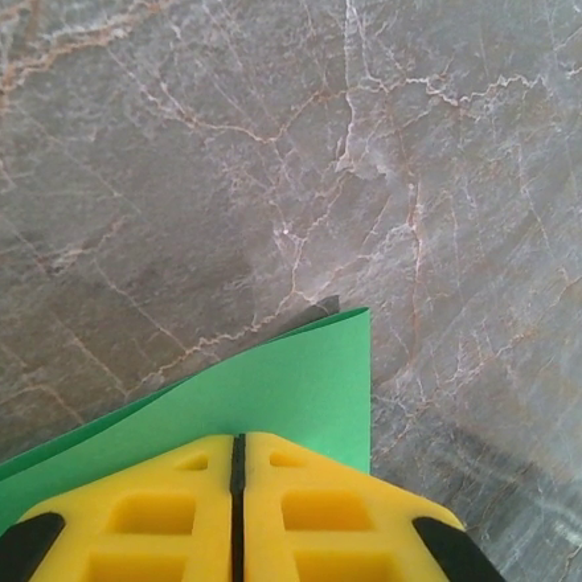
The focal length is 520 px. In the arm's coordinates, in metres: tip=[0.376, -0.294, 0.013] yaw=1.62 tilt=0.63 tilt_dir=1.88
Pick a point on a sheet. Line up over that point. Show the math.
Sheet: pixel (302, 377)
Spot straight below the gripper: (233, 456)
Offset right in the image ≈ 0.014 m
Offset up in the image ≈ 0.013 m
Image right, in the arm's axes = (cos(yaw), sin(yaw)) = (cos(1.62), sin(1.62)) = (-0.049, 0.999)
Image up, in the arm's axes = (-sin(yaw), cos(yaw)) = (-0.999, -0.049)
Move = offset right × image right + offset up × image up = 0.014 × (-0.049, 0.999) + 0.013 × (-0.999, -0.049) = (-0.014, 0.013) m
New position = tip + move = (0.376, -0.294) + (-0.014, 0.013) = (0.362, -0.281) m
Distance to move = √((-0.014)² + 0.013²) = 0.019 m
Lined up already (within 0.02 m)? 0.019 < 0.02, so yes
